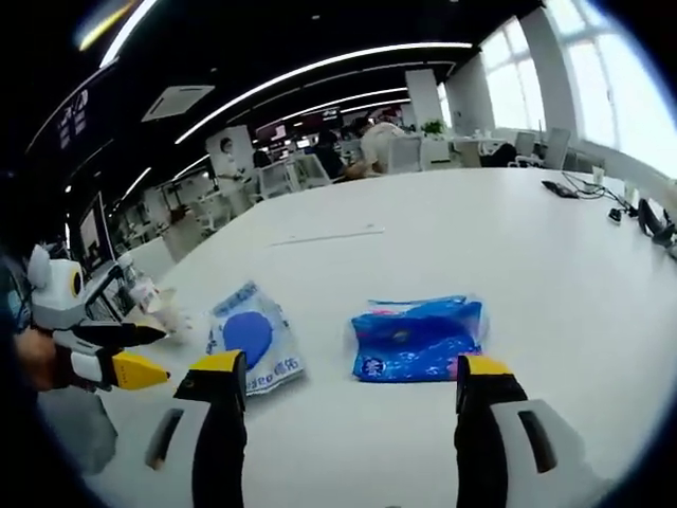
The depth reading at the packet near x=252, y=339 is 0.259 metres.
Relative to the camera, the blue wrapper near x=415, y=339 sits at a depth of 0.207 metres.
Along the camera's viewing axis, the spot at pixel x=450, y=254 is 0.346 metres out.
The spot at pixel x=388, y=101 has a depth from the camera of 4.729 metres.
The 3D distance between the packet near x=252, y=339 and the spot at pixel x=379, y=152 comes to 1.960 metres.
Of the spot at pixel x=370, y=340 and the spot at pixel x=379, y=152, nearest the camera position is the spot at pixel x=370, y=340.
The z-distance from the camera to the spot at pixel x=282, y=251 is 0.510 metres.
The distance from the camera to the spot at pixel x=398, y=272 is 0.339 metres.
